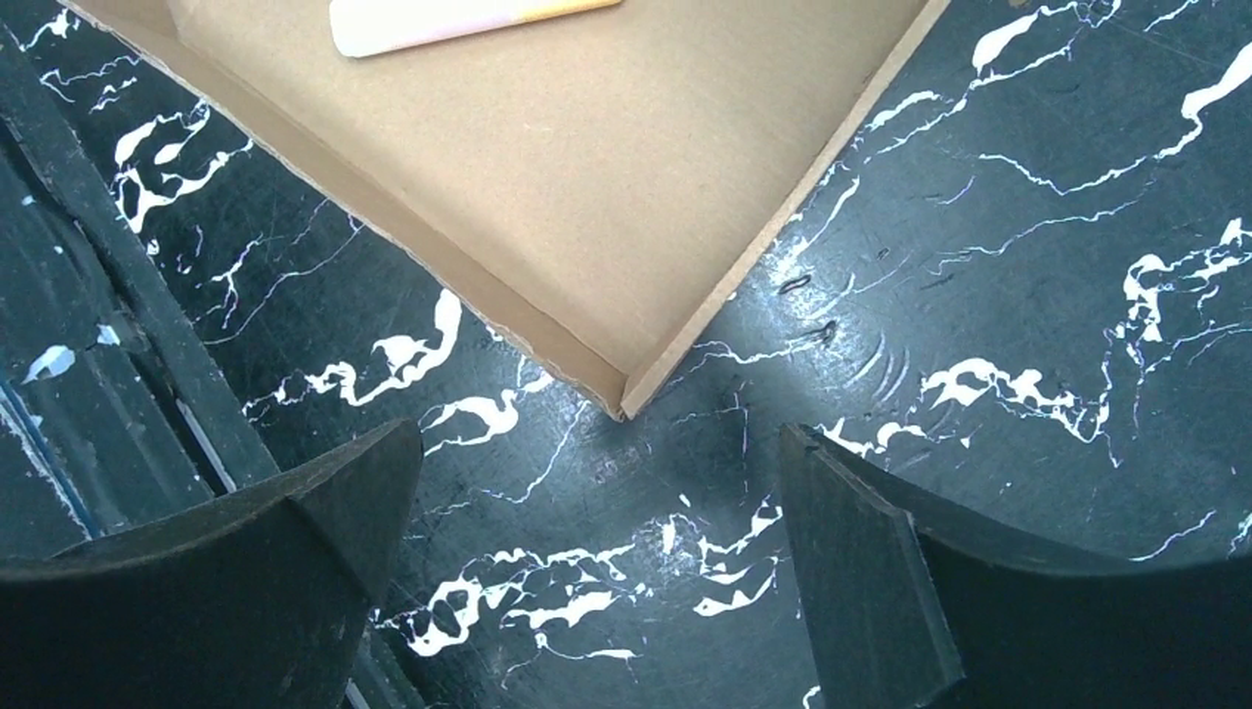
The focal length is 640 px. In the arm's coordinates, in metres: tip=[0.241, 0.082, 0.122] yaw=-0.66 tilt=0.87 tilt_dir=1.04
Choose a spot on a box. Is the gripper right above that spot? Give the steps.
Box: pixel (585, 154)
Where the gripper would land: (622, 417)
Gap right in the picture ≈ -0.022 m
Gap up in the picture ≈ 0.099 m
Picture right, in the arm's axes = (cos(yaw), sin(yaw)) = (cos(-0.66), sin(-0.66)) = (0.790, -0.613)
Picture up, in the arm's axes = (-sin(yaw), cos(yaw)) = (0.613, 0.790)
Move = gap right × picture right + gap up × picture up = -0.022 × (0.790, -0.613) + 0.099 × (0.613, 0.790) = (0.043, 0.092) m
Goal = tip + move = (0.241, 0.082) + (0.043, 0.092) = (0.284, 0.174) m
Length of the move = √(0.043² + 0.092²) = 0.102 m
Lined up (within 0.02 m)? 0.102 ≥ 0.02, so no
